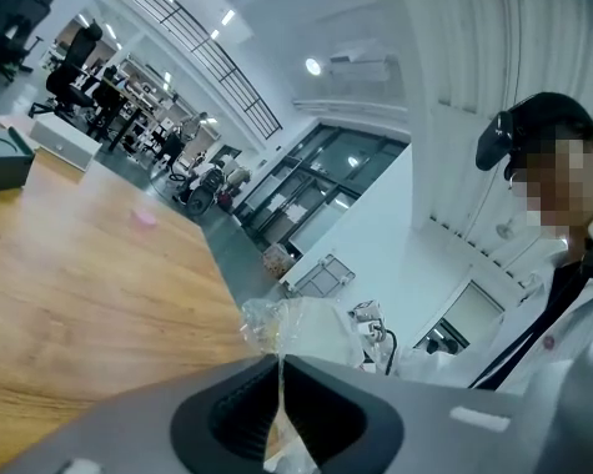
Which is the far one, the point at <302, 291> or the point at <142, 384>? Reply in plain English.
Of the point at <302, 291> and the point at <142, 384>, the more distant from the viewpoint is the point at <302, 291>.

Which would the camera see as farther away: the point at <150, 309> or the point at <441, 329>? Reply in plain English.
In this photo, of the point at <150, 309> and the point at <441, 329>, the more distant one is the point at <441, 329>.

Camera distance of the point at <281, 175>? A rough figure will do. Reply in plain English.
The z-distance from the camera to the point at <281, 175> is 5.7m.

